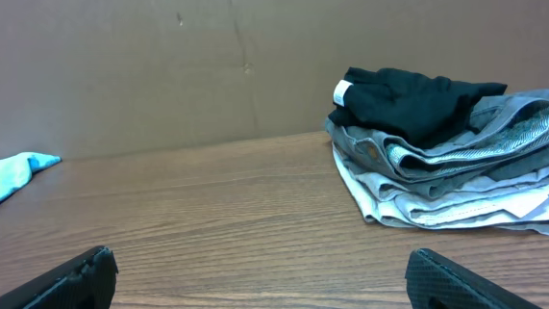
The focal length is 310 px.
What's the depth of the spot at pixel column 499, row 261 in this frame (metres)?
0.302 m.
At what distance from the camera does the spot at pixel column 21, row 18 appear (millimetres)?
561 mm.
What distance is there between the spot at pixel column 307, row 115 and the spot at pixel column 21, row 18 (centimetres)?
57.8 cm.
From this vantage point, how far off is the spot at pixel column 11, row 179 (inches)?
24.3 in.
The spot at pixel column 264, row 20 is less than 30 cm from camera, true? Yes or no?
No.
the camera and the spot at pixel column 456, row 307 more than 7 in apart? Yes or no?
No.
